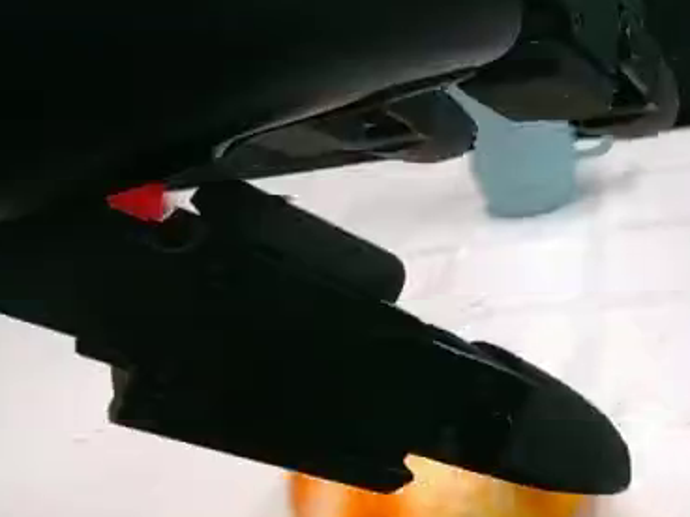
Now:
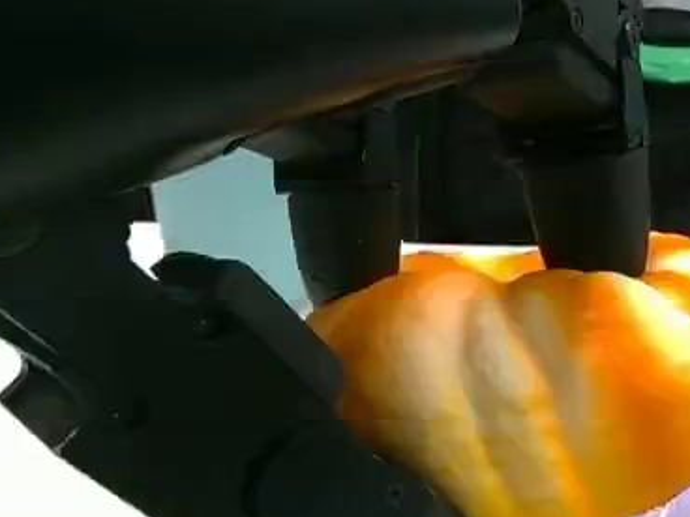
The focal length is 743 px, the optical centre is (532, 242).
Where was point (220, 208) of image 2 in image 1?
[512, 127]
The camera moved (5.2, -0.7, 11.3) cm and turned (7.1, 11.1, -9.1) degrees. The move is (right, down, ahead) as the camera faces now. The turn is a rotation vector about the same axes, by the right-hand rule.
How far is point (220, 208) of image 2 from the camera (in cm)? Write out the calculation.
Same point in image 1: (512, 127)
Lens distortion: small
Without the rotation = (512, 127) rotated by (-7.1, -11.1, 9.1) degrees = (378, 205)
Parallax in x = 378 - 220 = 158 px
Pixels from centre = 378 - 532 = -154 px
Depth = (focal length * move right - pixels from centre * move ahead) / parallax = (743 * 5.2 - (-154) * 11.3) / 158 = (3863.6 - (-1740.2)) / 158 = 5603.8 / 158 = 35.5 cm
